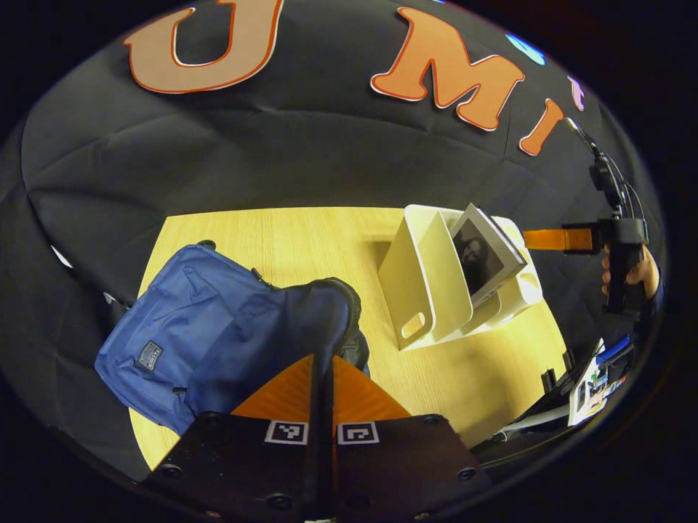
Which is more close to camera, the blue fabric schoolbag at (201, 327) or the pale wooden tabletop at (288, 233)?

blue fabric schoolbag

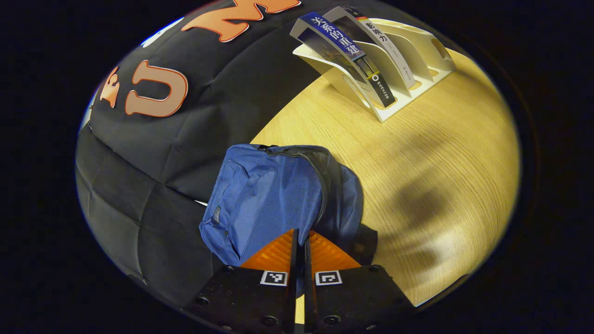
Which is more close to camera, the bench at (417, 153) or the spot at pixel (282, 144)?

bench at (417, 153)

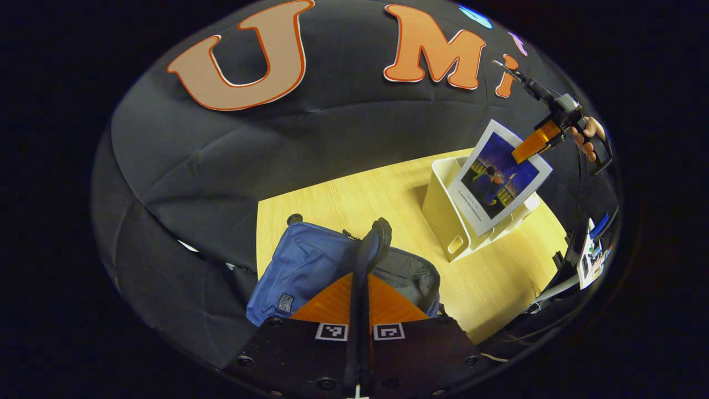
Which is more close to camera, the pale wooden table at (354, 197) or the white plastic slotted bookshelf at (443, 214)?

white plastic slotted bookshelf

